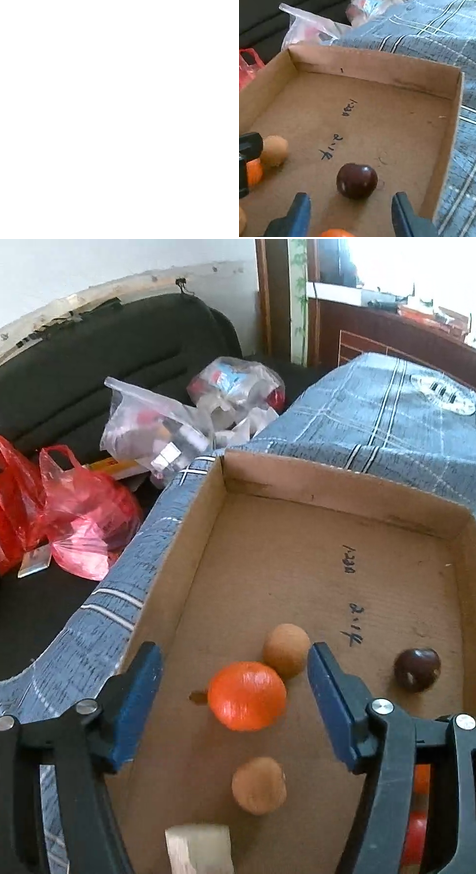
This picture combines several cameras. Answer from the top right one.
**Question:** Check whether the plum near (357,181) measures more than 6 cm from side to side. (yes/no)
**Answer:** no

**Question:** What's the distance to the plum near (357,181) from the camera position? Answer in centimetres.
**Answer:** About 15.9 cm.

